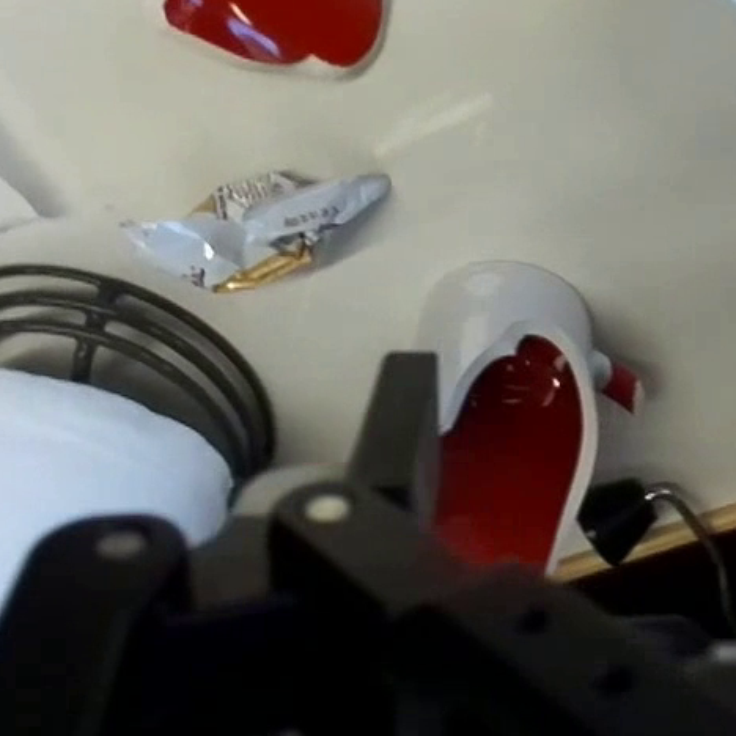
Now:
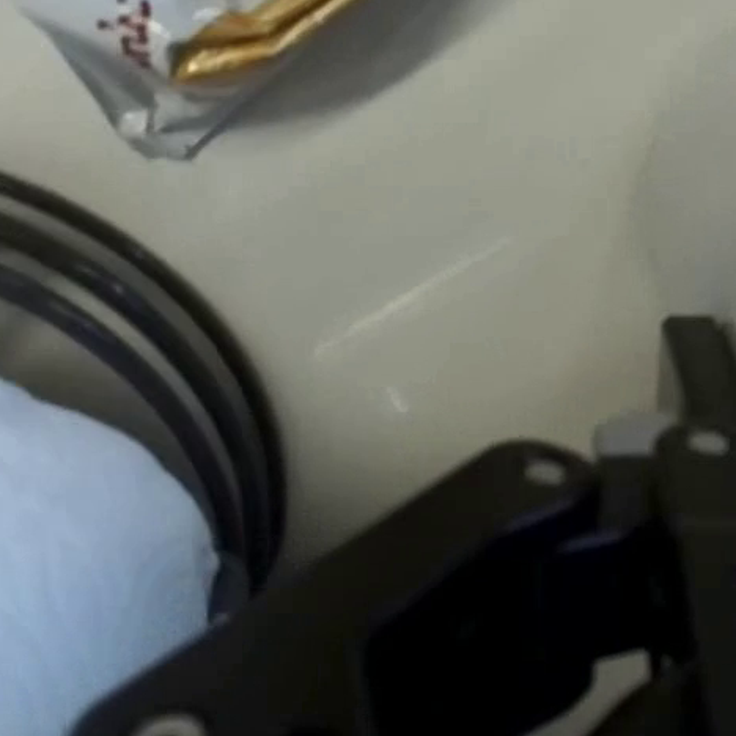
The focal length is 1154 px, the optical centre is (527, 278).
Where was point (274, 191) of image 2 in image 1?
[268, 305]
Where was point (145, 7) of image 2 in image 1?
[203, 271]
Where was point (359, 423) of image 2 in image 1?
[312, 407]
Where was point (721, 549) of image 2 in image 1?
on the gripper
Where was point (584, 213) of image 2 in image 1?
[424, 329]
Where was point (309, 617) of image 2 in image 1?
on the gripper
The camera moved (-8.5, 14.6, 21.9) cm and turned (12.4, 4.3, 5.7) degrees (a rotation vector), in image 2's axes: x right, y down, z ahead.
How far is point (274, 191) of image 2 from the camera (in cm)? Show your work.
Match in image 1: (268, 305)
Lens distortion: small
Corrected for the turn = (268, 305) rotated by (-12.4, -4.3, -5.7) degrees = (182, 595)
Shift in y = 595 − 191 = 404 px
Pixels from centre = 595 − 278 = 317 px
Depth = (focal length × move down − pixels from centre × move ahead) ÷ shift = (1154 × 14.6 − 317 × 21.9) ÷ 404 = (16848.4 − 6942.3) ÷ 404 = 9906.1 ÷ 404 = 24.5 cm
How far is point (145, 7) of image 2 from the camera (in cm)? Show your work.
Match in image 1: (203, 271)
Lens distortion: small
Corrected for the turn = (203, 271) rotated by (-12.4, -4.3, -5.7) degrees = (111, 566)
Shift in y = 566 − 7 = 559 px
Pixels from centre = 566 − 278 = 288 px
Depth = (focal length × move down − pixels from centre × move ahead) ÷ shift = (1154 × 14.6 − 288 × 21.9) ÷ 559 = (16848.4 − 6307.2) ÷ 559 = 10541.2 ÷ 559 = 18.9 cm
